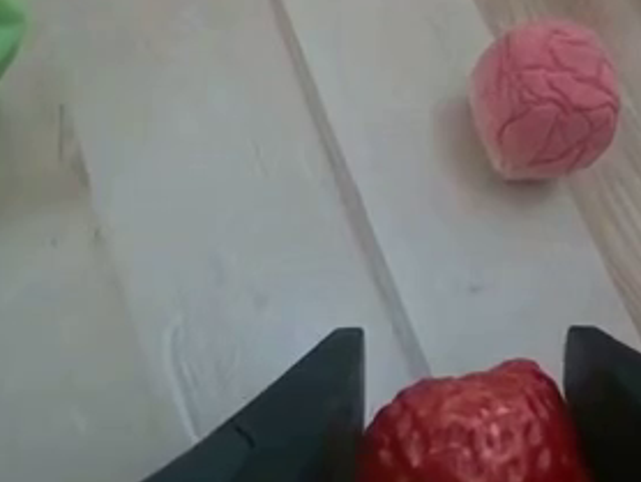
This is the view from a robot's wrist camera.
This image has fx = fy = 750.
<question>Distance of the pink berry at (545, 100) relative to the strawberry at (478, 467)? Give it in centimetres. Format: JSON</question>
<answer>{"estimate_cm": 6.8}</answer>
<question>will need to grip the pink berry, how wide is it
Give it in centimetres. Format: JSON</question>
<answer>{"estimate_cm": 2.6}</answer>
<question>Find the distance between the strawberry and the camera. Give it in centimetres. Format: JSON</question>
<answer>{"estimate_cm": 8.5}</answer>
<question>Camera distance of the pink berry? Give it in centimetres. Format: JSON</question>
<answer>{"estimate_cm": 13.0}</answer>
